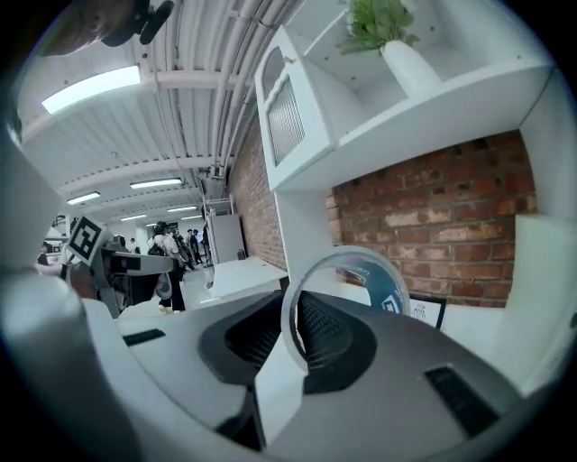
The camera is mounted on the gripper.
- camera to the spot at x=178, y=189 distance pls
(in feet) Just the number.
= 10.9
- Along the viewing direction, how far away is the spot at x=356, y=119? (in feet) Just the number.
= 1.0
- Distance from camera to the spot at x=185, y=201: does it exceed 7 feet?
= yes
- Is the spot at x=236, y=216 more distant from the camera than 6 feet?
= yes
- Which is the closer of the two, the spot at x=270, y=180 or the spot at x=194, y=219?
= spot at x=270, y=180
